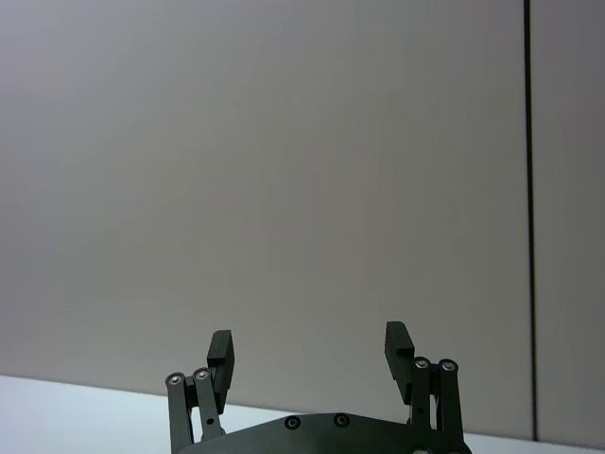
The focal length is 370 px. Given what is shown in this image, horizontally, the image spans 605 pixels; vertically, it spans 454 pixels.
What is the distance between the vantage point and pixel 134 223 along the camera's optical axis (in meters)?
0.47

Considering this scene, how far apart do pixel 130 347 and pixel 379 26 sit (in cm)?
51.5

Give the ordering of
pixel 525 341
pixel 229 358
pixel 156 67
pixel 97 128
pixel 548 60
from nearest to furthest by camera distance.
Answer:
1. pixel 229 358
2. pixel 548 60
3. pixel 525 341
4. pixel 156 67
5. pixel 97 128

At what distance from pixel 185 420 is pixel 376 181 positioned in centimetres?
27.2

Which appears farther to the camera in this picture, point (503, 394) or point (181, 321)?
point (181, 321)

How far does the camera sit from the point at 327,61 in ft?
1.09

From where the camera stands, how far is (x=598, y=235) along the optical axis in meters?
0.30

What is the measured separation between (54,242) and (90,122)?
0.20 m

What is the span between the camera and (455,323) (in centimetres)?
36.0

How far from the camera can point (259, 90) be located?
0.36m

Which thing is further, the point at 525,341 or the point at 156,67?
the point at 156,67

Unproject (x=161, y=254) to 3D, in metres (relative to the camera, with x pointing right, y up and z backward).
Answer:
(-0.175, -0.035, -0.466)

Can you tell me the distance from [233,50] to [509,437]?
0.47m

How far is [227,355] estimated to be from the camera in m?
0.15

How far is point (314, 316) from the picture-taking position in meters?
0.41

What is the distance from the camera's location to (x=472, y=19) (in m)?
0.28

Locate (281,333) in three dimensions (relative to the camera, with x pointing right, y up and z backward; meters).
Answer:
(-0.023, -0.124, -0.436)

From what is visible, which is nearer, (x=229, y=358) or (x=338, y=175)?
(x=229, y=358)

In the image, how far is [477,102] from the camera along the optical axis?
300 millimetres

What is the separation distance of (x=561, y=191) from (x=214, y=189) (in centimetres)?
32.7

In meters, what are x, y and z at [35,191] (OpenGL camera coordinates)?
(-0.368, 0.050, -0.511)

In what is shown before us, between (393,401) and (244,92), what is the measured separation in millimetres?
365

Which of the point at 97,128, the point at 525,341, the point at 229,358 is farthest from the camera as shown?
the point at 97,128
